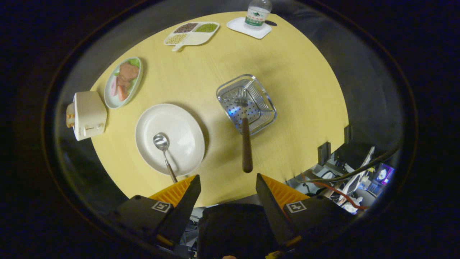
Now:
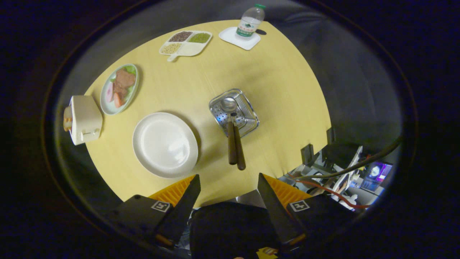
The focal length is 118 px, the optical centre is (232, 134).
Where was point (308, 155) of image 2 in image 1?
[325, 154]
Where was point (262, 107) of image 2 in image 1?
[278, 99]
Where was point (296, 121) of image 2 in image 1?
[314, 115]
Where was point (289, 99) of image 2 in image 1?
[306, 91]
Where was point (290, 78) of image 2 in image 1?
[306, 68]
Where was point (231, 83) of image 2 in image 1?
[242, 71]
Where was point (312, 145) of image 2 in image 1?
[330, 143]
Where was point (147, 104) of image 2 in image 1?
[151, 96]
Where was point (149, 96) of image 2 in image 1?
[153, 87]
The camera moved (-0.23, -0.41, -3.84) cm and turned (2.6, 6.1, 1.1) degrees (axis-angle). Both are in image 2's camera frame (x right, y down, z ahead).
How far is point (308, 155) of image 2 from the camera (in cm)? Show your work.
Same point in image 1: (325, 154)
Lens distortion: too large to triangulate
Estimated depth ≈ 37.8 cm
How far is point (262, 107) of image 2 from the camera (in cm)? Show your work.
Same point in image 1: (278, 99)
Lens distortion: too large to triangulate
Estimated depth ≈ 33.7 cm
